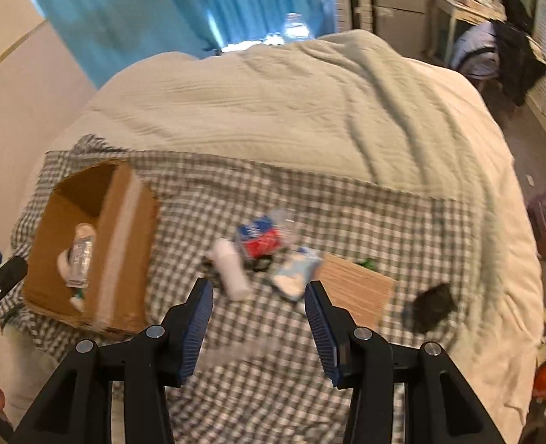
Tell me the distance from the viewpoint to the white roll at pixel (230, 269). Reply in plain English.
Its depth is about 0.345 m.
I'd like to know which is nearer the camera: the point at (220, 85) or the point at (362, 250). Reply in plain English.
The point at (362, 250), by the look of it.
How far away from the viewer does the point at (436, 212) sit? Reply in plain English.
Looks like 0.352 m.
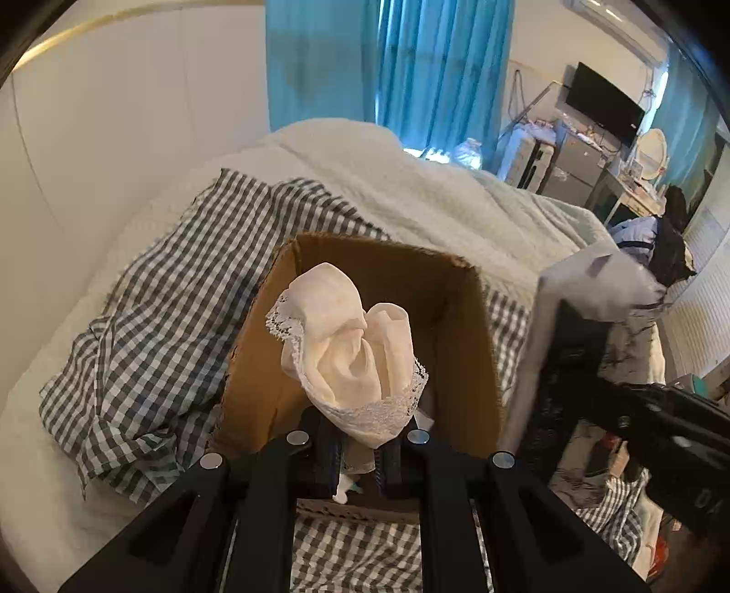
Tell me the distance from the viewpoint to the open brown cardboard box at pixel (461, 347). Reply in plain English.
Its depth is about 0.283 m.
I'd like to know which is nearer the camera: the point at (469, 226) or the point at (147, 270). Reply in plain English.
The point at (147, 270), by the look of it.
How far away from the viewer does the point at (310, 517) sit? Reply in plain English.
Looks like 0.215 m.
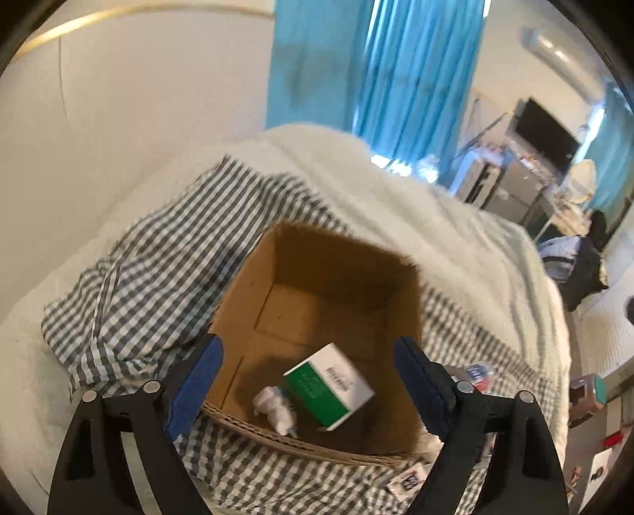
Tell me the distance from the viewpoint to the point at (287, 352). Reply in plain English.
Its depth is about 0.313 m.
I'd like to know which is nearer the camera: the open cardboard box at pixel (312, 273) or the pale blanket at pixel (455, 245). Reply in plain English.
The open cardboard box, by the look of it.
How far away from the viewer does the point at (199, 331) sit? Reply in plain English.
Looks like 0.276 m.
